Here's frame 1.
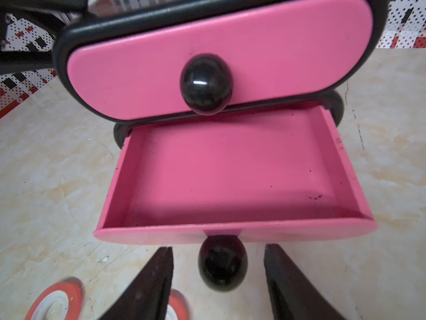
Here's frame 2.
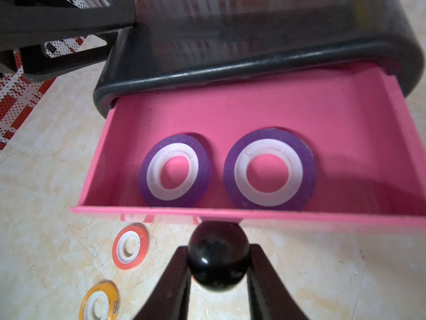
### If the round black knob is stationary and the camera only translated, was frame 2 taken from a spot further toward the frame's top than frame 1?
yes

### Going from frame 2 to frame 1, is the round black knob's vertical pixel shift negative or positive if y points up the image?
positive

